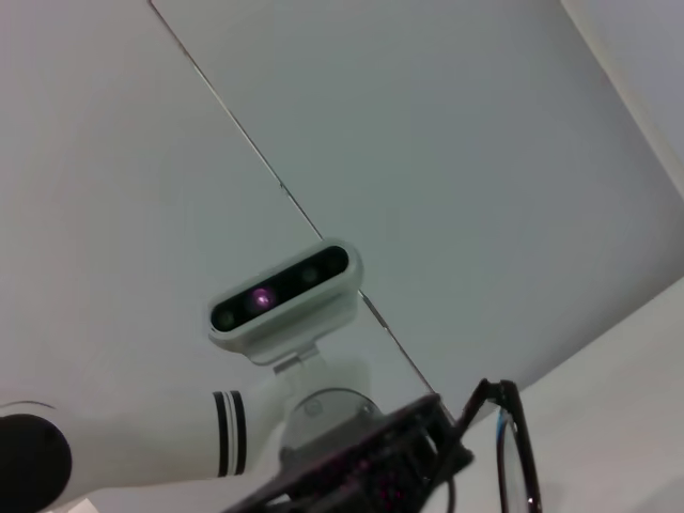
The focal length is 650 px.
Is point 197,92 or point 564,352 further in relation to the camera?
point 564,352

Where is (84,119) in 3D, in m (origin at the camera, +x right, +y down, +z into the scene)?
(-0.256, -0.135, 0.634)

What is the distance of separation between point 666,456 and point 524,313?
246 mm

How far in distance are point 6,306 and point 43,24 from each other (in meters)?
0.277

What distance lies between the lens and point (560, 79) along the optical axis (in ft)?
2.342

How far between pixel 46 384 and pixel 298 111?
0.385 metres

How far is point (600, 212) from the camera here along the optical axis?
2.468ft

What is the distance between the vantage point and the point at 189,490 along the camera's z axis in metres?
0.728

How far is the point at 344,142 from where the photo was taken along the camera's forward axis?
26.92 inches

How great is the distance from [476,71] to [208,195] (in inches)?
12.32

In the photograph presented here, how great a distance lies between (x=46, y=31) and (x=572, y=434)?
0.637 metres

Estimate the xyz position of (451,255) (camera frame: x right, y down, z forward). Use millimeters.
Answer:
(115, -3, 726)

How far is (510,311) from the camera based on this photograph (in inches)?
29.60

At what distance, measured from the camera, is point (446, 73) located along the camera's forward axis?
2.270 ft

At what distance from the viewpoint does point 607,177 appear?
0.746 metres

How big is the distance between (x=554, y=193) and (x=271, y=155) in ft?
1.054

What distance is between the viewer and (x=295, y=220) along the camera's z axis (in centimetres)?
68.7

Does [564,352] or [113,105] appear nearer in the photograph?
[113,105]

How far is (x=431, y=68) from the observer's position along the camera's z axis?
2.258 feet

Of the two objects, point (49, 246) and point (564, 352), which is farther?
point (564, 352)

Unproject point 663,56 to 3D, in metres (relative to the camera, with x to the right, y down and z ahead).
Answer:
(0.311, -0.201, 0.647)
